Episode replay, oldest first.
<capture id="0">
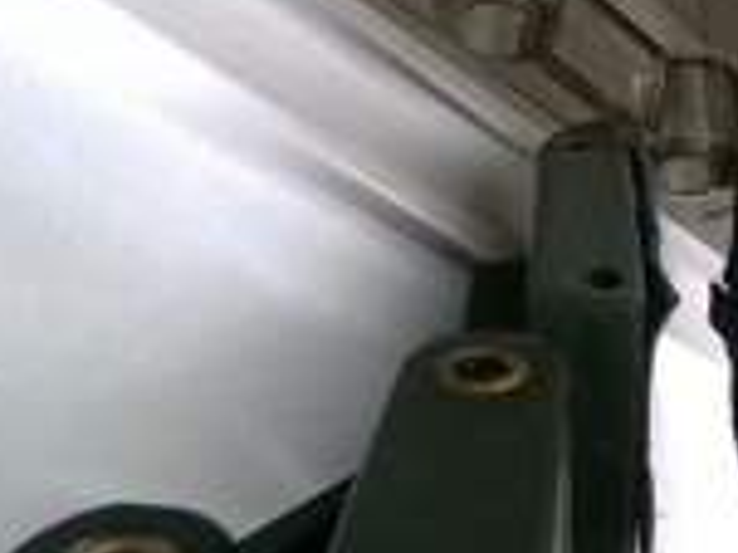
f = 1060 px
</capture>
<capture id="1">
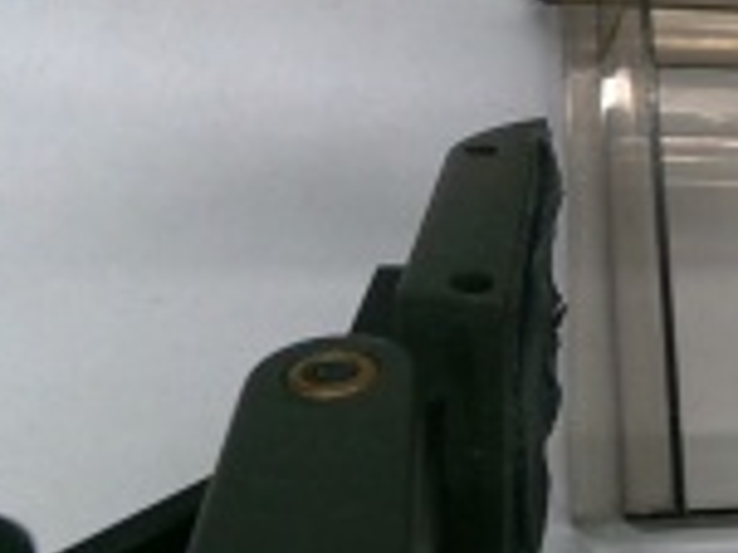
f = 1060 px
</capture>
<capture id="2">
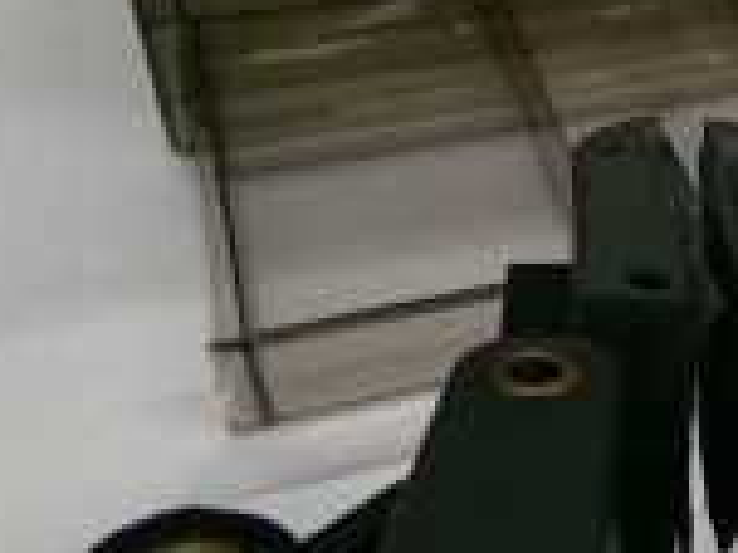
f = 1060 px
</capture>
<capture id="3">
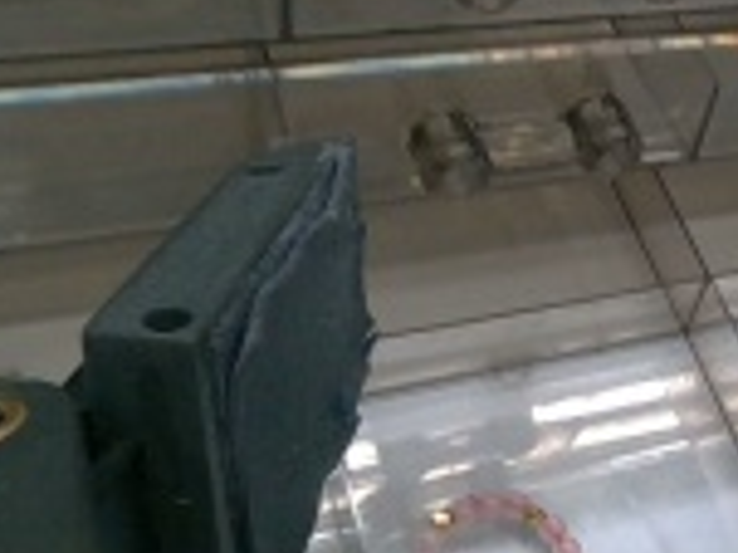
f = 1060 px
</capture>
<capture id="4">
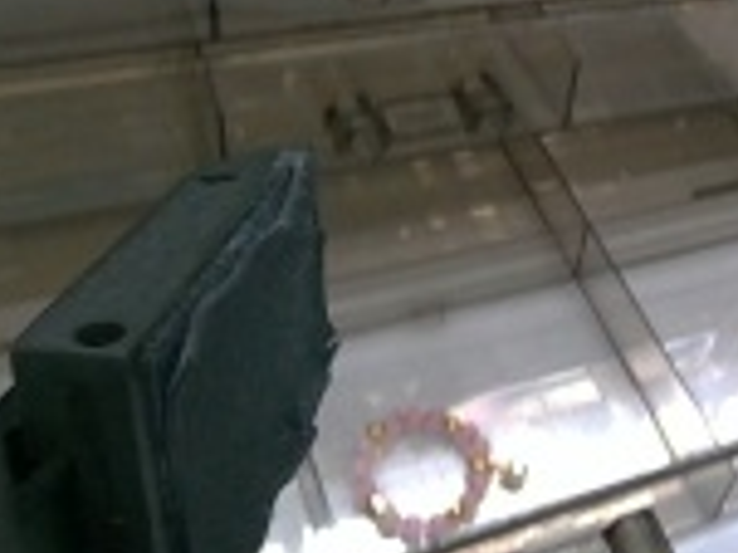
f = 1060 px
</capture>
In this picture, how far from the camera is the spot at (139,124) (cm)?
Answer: Roughly 19.3 cm
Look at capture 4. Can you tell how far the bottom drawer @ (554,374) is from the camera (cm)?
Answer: Roughly 22.0 cm
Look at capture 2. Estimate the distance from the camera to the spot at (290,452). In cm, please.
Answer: Roughly 20.8 cm
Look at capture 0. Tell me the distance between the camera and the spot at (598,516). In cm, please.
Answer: Roughly 7.6 cm
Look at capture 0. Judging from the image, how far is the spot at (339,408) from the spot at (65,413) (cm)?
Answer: Roughly 1.8 cm
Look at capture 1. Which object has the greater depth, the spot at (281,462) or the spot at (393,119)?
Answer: The spot at (393,119)
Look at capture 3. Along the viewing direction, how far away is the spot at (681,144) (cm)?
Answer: Roughly 17.6 cm
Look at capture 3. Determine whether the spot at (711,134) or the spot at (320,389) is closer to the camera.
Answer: The spot at (320,389)
